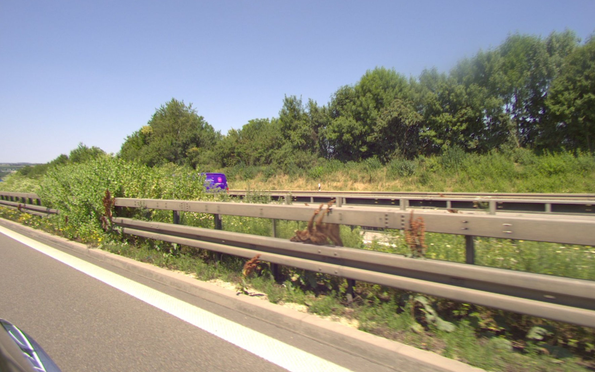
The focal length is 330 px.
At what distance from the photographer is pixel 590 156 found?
20.9 meters

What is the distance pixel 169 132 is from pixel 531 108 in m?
57.0

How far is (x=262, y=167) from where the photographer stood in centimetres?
4148

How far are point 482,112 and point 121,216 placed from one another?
2667 centimetres

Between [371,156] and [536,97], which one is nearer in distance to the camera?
[536,97]

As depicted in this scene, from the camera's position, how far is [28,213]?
13.2 metres

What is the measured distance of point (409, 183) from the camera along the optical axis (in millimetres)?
27214

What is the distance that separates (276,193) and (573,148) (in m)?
24.9

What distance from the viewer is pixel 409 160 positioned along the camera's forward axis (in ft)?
103

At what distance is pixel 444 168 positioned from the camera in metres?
27.0

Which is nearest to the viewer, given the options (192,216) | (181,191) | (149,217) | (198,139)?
(192,216)

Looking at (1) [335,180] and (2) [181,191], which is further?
(1) [335,180]

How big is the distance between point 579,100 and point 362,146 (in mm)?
16766

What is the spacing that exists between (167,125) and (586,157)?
5972cm

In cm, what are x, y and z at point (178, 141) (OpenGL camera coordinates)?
(-2322, 847, -6512)

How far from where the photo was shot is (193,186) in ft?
29.5

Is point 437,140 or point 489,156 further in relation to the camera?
point 437,140

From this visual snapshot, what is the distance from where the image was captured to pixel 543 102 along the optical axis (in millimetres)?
24506

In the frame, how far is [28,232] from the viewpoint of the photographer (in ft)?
34.2

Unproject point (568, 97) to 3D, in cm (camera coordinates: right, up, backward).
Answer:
(1749, 555, -2160)

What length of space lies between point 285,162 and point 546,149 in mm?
23796

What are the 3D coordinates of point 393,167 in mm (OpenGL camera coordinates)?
(8387, 1547, -29156)

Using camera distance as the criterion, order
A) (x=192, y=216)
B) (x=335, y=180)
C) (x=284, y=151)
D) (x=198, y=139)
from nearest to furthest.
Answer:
(x=192, y=216) < (x=335, y=180) < (x=284, y=151) < (x=198, y=139)
